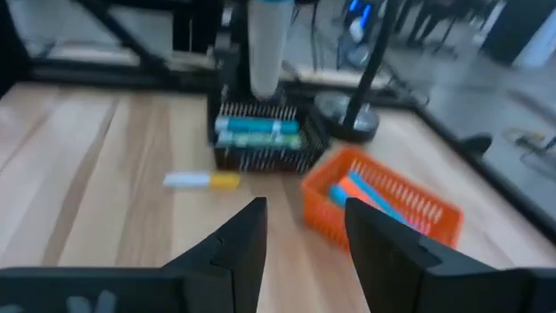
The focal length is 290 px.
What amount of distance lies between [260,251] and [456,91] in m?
3.679

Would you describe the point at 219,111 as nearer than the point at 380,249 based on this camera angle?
No

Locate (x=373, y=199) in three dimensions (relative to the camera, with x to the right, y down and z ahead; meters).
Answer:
(0.110, 0.049, 0.332)

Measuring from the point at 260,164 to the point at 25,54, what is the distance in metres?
0.386

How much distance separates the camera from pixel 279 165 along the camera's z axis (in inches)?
14.85

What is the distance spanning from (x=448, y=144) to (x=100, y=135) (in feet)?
1.907

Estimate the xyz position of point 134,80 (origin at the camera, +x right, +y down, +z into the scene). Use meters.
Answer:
(-0.235, -0.124, 0.473)

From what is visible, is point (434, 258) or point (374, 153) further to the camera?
point (374, 153)

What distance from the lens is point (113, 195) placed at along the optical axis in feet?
1.006

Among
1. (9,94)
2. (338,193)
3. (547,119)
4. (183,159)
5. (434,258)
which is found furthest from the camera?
(547,119)

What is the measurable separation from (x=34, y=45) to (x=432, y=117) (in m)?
0.744

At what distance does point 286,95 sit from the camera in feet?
1.742

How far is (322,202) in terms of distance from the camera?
0.289 meters

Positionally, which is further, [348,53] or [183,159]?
[348,53]

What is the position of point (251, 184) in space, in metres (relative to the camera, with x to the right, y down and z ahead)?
(-0.033, 0.035, 0.363)

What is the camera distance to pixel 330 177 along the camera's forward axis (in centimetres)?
36.4

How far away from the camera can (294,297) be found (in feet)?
0.857

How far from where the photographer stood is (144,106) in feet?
1.462

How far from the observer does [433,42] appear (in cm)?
416.2

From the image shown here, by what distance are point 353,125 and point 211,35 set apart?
542 millimetres

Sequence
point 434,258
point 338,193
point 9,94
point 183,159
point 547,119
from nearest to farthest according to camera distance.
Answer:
1. point 434,258
2. point 338,193
3. point 183,159
4. point 9,94
5. point 547,119

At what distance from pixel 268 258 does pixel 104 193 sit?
187mm

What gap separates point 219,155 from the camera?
349mm
